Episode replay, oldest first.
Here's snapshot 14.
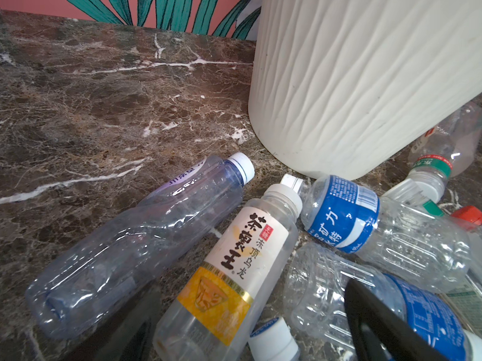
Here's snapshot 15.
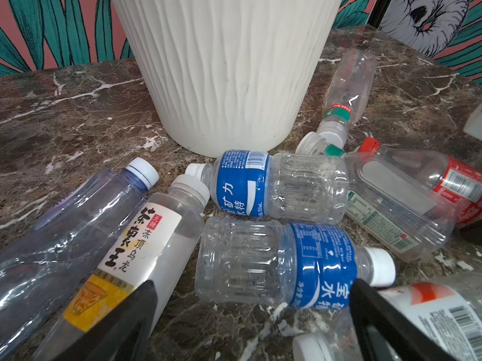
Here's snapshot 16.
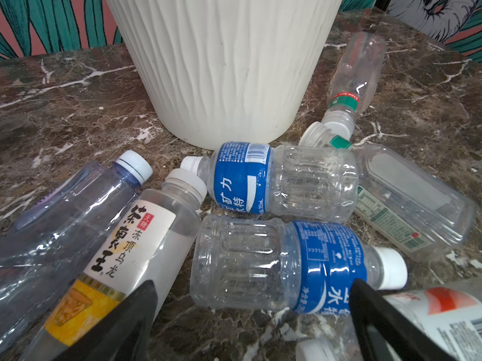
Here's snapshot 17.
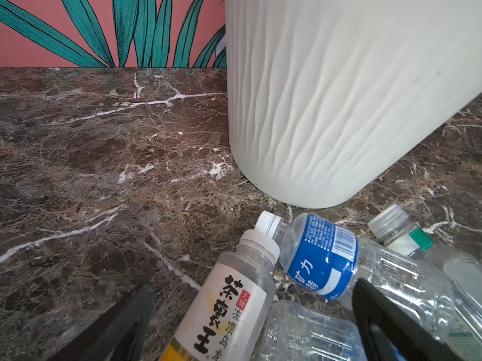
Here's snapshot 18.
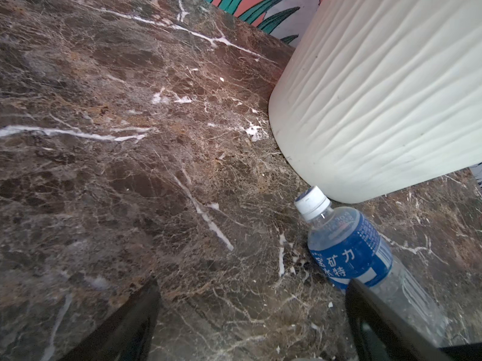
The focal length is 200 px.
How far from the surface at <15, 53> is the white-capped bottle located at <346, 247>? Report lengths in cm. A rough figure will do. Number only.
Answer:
33
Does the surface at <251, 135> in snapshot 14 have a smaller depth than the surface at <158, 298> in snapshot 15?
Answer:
no
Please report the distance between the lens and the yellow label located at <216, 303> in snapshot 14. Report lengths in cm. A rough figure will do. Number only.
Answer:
13
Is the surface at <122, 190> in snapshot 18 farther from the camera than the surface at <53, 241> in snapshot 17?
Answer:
no
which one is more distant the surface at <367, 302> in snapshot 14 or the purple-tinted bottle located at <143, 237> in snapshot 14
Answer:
purple-tinted bottle located at <143, 237> in snapshot 14
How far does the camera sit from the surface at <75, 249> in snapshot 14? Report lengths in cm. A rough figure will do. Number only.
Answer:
14
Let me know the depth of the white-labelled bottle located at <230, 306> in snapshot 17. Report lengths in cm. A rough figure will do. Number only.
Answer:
15
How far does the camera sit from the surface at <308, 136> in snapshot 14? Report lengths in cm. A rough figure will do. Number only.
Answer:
22
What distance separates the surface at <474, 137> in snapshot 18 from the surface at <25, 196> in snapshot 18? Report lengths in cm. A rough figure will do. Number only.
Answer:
32
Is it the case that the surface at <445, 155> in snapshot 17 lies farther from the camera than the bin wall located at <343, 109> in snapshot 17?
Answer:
yes
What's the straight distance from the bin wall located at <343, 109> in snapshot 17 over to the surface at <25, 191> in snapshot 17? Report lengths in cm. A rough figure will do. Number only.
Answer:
33
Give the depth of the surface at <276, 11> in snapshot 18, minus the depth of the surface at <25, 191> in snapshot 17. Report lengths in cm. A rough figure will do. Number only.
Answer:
15
